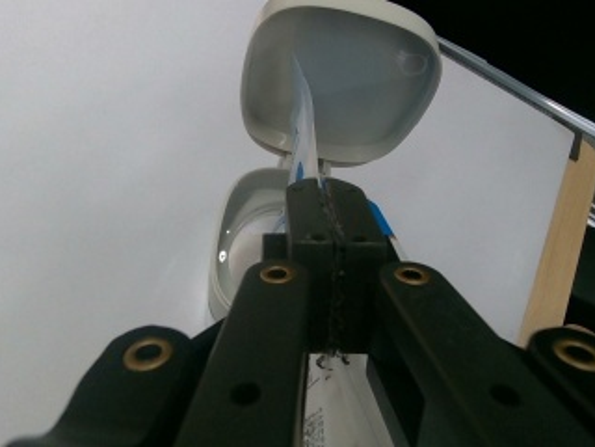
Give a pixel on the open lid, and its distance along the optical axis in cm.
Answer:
(344,75), 15.6 cm

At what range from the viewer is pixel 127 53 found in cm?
33.6

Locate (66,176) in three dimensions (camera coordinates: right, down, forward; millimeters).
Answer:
(-160, -33, 276)

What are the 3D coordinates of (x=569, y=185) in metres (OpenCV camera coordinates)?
(0.260, -0.036, 0.384)

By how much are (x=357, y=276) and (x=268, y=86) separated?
100 mm

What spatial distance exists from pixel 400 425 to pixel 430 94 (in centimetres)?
12.6

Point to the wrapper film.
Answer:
(302, 112)

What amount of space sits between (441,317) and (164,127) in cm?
28.9

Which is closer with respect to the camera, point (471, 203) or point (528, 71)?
point (471, 203)

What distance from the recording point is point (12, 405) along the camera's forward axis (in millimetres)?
213

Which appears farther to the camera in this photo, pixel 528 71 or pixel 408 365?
pixel 528 71

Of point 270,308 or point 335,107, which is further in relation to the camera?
point 335,107

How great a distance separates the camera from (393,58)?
0.478 feet

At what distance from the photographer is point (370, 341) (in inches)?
3.49

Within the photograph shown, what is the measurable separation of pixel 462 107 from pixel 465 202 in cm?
10.9

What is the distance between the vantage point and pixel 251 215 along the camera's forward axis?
0.20 m

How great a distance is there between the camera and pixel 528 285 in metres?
0.32

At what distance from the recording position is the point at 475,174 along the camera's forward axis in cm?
35.9

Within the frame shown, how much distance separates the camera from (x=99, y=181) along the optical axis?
28.0 centimetres
